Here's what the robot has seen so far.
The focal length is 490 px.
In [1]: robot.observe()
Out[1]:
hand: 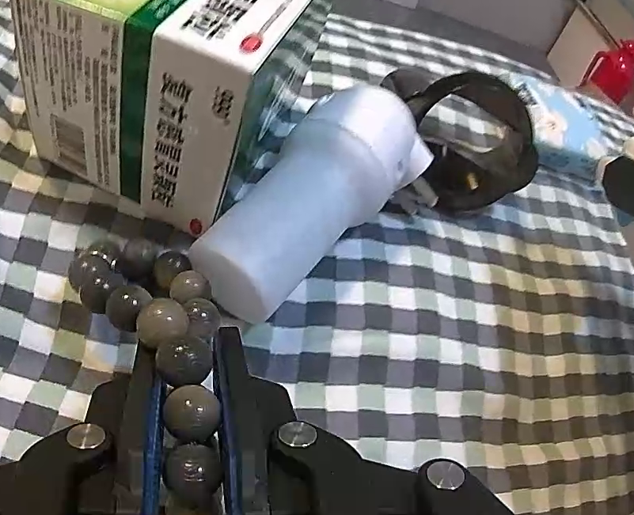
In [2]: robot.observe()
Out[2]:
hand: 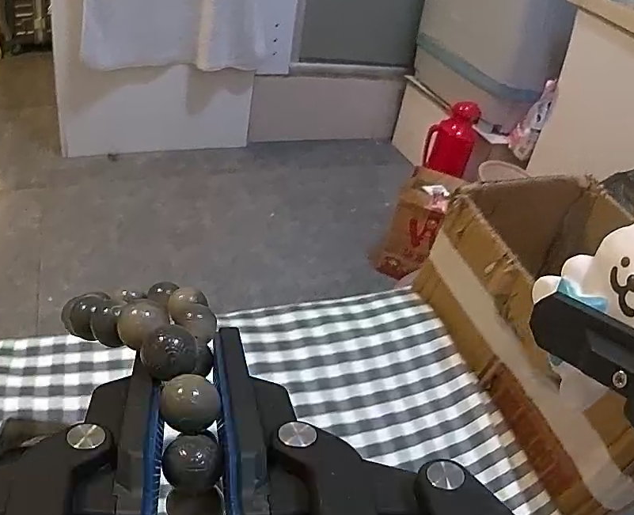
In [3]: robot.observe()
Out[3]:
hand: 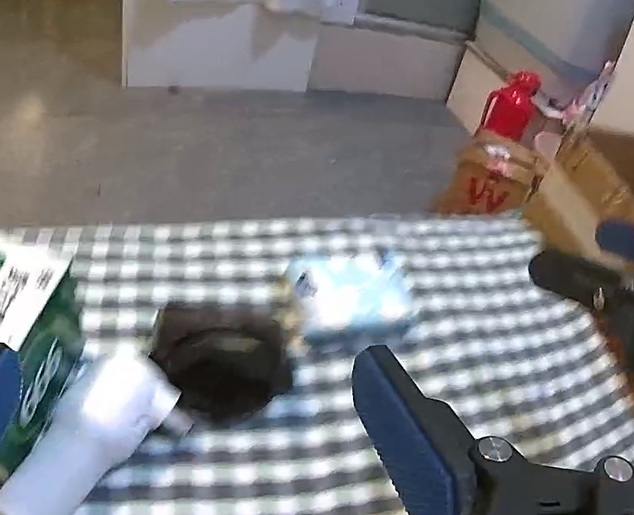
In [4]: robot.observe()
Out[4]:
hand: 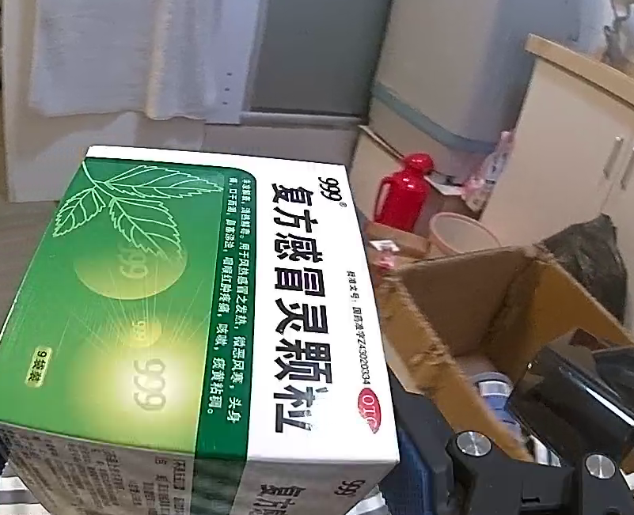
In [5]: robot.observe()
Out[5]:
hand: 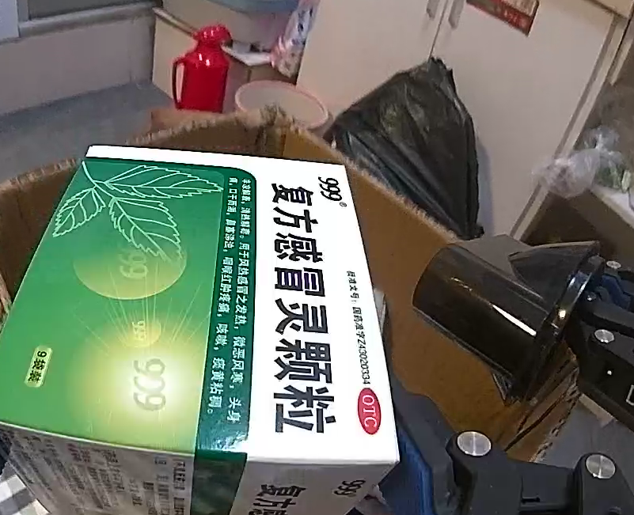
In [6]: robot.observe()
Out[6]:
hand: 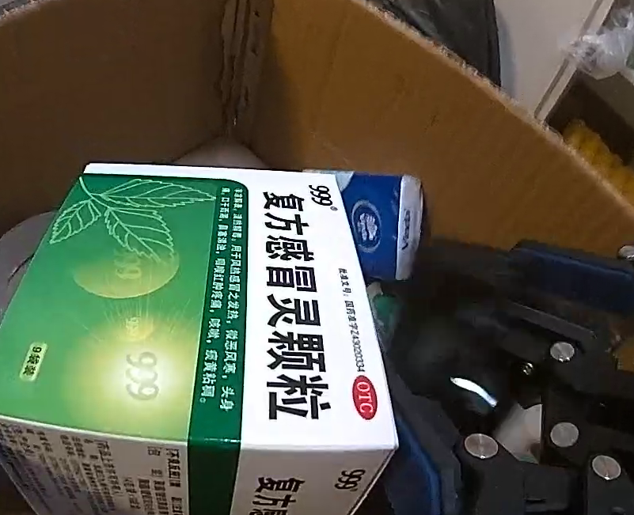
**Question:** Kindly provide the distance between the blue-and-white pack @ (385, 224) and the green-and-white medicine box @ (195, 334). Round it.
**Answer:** 17 centimetres

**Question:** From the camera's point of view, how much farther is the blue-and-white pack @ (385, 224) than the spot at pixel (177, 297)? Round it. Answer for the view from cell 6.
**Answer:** 15 centimetres

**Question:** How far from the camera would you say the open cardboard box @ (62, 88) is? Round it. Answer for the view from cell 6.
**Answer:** 19 centimetres

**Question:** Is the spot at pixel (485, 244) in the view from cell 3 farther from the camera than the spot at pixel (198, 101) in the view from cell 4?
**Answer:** No

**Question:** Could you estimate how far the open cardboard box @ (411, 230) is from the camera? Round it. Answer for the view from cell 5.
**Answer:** 30 centimetres

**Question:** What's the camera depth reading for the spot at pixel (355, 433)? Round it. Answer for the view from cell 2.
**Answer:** 31 centimetres

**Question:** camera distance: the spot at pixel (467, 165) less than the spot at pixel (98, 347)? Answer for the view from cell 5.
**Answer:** No

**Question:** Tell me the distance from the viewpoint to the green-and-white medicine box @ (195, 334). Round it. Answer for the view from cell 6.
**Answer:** 9 centimetres

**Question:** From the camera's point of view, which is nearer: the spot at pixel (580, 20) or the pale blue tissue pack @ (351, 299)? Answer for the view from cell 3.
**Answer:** The pale blue tissue pack @ (351, 299)

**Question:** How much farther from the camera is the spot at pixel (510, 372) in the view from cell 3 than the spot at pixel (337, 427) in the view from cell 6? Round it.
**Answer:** 22 centimetres

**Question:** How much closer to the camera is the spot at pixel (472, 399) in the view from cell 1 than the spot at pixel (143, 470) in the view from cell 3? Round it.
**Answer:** 4 centimetres

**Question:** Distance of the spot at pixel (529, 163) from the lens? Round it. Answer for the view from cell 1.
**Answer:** 20 centimetres

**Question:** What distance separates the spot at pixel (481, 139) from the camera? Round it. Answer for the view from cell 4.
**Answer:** 134 centimetres

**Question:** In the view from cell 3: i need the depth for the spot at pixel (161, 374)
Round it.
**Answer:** 22 centimetres

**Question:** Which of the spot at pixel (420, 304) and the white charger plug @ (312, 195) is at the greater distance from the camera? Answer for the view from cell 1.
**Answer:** The spot at pixel (420, 304)

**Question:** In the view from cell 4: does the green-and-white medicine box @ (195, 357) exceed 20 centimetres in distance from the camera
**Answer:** No

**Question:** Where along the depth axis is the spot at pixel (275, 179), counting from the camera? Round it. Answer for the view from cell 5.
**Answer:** 12 centimetres

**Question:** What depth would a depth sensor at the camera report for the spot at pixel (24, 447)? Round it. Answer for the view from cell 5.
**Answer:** 7 centimetres

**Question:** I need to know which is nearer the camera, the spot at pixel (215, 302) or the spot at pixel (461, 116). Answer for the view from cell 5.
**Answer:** The spot at pixel (215, 302)

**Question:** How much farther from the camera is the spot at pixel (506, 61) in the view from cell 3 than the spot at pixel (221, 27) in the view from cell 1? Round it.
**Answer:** 133 centimetres

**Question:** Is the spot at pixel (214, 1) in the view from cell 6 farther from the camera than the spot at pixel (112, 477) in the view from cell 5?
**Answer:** Yes

